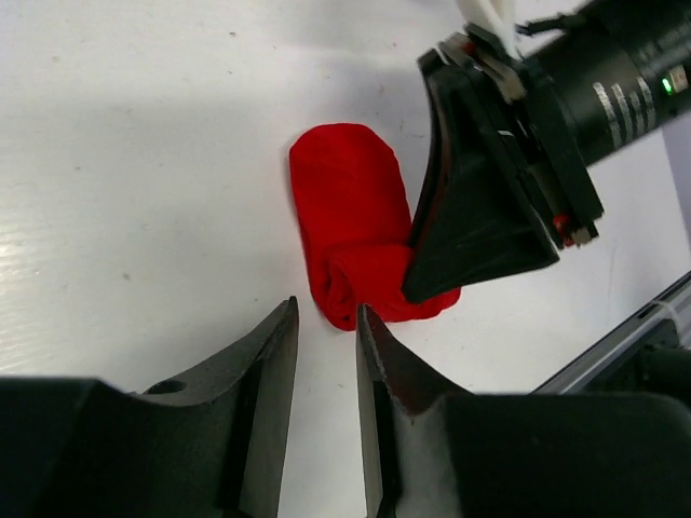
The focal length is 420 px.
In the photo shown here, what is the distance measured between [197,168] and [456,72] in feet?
0.42

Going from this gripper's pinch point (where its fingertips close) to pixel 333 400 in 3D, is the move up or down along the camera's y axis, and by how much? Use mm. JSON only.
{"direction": "down", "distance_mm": 61}

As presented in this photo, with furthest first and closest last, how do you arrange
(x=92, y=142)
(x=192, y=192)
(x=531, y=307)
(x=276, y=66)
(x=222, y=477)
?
1. (x=531, y=307)
2. (x=276, y=66)
3. (x=192, y=192)
4. (x=92, y=142)
5. (x=222, y=477)

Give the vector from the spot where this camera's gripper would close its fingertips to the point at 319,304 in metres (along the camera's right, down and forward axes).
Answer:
(-0.008, 0.006, 0.087)

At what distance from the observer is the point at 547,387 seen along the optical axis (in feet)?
1.16

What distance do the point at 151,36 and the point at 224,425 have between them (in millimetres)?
212

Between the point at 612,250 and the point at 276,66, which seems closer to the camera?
the point at 276,66

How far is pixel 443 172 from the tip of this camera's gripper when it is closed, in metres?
0.09

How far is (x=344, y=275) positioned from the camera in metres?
0.22

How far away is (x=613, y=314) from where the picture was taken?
0.43 meters

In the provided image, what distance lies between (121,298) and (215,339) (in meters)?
0.05

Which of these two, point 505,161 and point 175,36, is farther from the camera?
point 175,36

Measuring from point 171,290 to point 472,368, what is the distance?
0.700ft

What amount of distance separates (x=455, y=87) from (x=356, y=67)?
14.2cm

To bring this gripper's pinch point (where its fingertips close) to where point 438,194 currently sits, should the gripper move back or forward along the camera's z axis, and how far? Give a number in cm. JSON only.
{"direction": "forward", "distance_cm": 4.7}

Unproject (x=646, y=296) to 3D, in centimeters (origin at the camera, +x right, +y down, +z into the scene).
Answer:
(35.0, 4.0, 48.4)

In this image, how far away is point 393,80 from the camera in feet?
0.97

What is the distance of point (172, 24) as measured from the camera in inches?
8.34

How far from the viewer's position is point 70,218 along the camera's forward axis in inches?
7.00

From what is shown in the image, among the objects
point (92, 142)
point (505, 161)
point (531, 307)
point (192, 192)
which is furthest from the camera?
point (531, 307)

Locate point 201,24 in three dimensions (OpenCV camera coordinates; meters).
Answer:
(-0.075, -0.125, 0.221)

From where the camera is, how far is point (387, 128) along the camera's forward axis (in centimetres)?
28.6

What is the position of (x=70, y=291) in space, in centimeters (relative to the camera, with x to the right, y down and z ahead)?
(-11.4, 1.3, 17.5)

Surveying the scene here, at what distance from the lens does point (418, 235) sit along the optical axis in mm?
236

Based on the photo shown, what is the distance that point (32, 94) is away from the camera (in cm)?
17.6

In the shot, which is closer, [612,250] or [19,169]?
[19,169]

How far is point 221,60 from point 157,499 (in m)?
0.23
